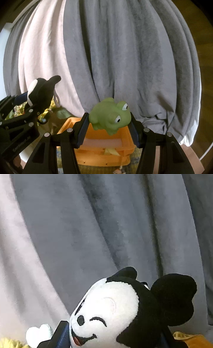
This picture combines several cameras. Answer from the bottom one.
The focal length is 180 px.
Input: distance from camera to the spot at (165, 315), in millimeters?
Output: 98 millimeters.
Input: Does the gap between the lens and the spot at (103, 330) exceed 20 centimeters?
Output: No.
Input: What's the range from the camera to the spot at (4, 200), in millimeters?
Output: 362 millimeters.
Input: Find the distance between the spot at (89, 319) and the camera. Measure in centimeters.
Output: 9 centimeters.
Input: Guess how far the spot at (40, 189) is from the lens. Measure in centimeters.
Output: 33 centimeters.
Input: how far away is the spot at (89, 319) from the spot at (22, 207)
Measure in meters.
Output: 0.36 meters.
